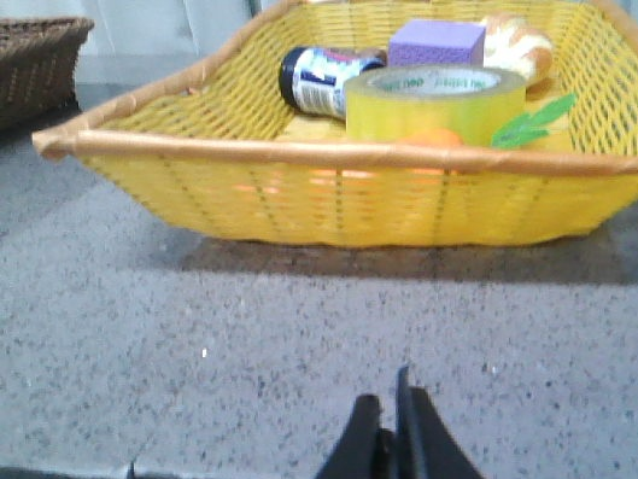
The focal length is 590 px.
Would the gripper have to move left or right to meet the tape @ (434, 105)? Answer in JSON.
=> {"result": "right"}
For alignment with the yellow basket @ (363, 194), is a rightward move of the end effector required? Answer in JSON.
=> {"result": false}
In the approach direction, what's the distance between the fingertips and the tape @ (434, 105)? Use inches. Answer in JSON.
=> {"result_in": 9}
Going by the picture from the wrist, should the gripper shift up or shift down to point at the tape @ (434, 105)? Answer in JSON.
=> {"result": "up"}
With 15 inches more along my pointing direction, would I still be short of the yellow basket @ (363, 194)? Answer in JSON.
=> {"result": false}
